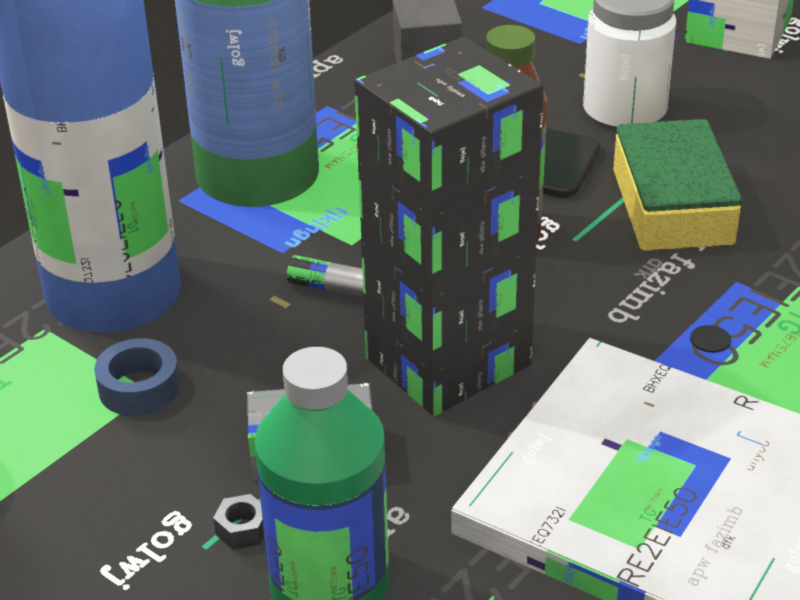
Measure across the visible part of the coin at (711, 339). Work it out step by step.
True size ≈ 2.5 cm
Opposite edges: (690, 339), (730, 339)
Size in pixels = 730 - 690 = 40 px
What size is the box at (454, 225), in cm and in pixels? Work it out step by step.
True size ≈ 21.2 cm
Opposite edges: (447, 43), (461, 401)
Size in pixels = √((461 - 447)² + (401 - 43)²) = 358 px
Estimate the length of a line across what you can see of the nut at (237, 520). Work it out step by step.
True size ≈ 2.8 cm
Opposite edges: (235, 497), (241, 547)
Size in pixels = √((241 - 235)² + (547 - 497)²) = 50 px
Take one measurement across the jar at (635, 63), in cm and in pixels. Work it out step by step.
True size ≈ 6.1 cm
Opposite edges: (586, 60), (671, 66)
Size in pixels = √((671 - 586)² + (66 - 60)²) = 85 px
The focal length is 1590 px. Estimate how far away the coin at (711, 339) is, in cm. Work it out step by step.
Distance = focal length × true size / size in pixels = 1590 × 2.5 / 40 = 99.4 cm
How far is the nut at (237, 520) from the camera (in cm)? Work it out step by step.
Distance = focal length × true size / size in pixels = 1590 × 2.8 / 50 = 89.0 cm
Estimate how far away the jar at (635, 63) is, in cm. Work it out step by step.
Distance = focal length × true size / size in pixels = 1590 × 6.1 / 85 = 114.1 cm
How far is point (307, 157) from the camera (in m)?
1.107
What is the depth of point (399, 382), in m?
0.954
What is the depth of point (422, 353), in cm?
91.5
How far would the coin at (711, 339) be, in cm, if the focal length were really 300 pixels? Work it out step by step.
Distance = focal length × true size / size in pixels = 300 × 2.5 / 40 = 18.8 cm
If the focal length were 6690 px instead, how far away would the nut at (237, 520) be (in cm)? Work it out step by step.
Distance = focal length × true size / size in pixels = 6690 × 2.8 / 50 = 374.6 cm
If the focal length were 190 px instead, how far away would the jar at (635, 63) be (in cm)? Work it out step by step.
Distance = focal length × true size / size in pixels = 190 × 6.1 / 85 = 13.6 cm
